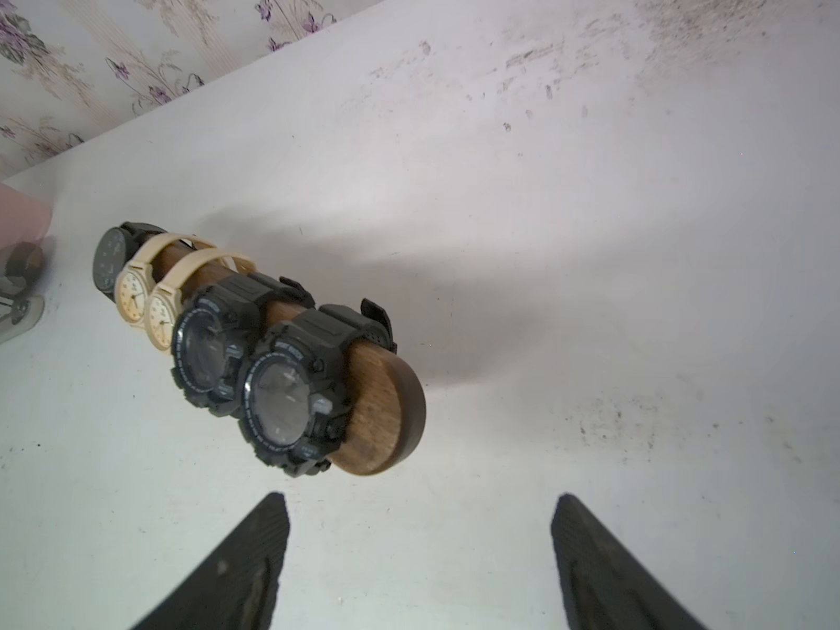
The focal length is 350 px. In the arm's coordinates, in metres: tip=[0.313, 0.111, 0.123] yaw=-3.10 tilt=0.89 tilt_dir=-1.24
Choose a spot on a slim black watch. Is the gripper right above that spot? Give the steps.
Slim black watch: at (121, 241)
Going straight down, the gripper lands at: (484, 487)
Gap right in the picture: about -0.212 m
Gap up in the picture: about 0.135 m
Picture right, in the arm's axes = (cos(yaw), sin(yaw)) = (cos(-3.10), sin(-3.10)) = (-0.999, -0.042)
Picture up, in the arm's axes = (-sin(yaw), cos(yaw)) = (0.042, -0.999)
Move = gap right * picture right + gap up * picture up = -0.212 * (-0.999, -0.042) + 0.135 * (0.042, -0.999) = (0.217, -0.126) m
Target = tip + move = (0.313, 0.111) + (0.217, -0.126) = (0.530, -0.015) m
Length of the move = sqrt(0.217^2 + (-0.126)^2) = 0.251 m
Lined up (within 0.02 m)? 0.251 >= 0.02, so no
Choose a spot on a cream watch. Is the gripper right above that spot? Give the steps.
Cream watch: at (163, 307)
Going straight down, the gripper lands at: (484, 487)
Gap right in the picture: about -0.158 m
Gap up in the picture: about 0.086 m
Picture right, in the arm's axes = (cos(yaw), sin(yaw)) = (cos(-3.10), sin(-3.10)) = (-0.999, -0.042)
Picture up, in the arm's axes = (-sin(yaw), cos(yaw)) = (0.042, -0.999)
Move = gap right * picture right + gap up * picture up = -0.158 * (-0.999, -0.042) + 0.086 * (0.042, -0.999) = (0.161, -0.079) m
Target = tip + move = (0.313, 0.111) + (0.161, -0.079) = (0.474, 0.032) m
Length of the move = sqrt(0.161^2 + (-0.079)^2) = 0.179 m
Lined up (within 0.02 m)? 0.179 >= 0.02, so no
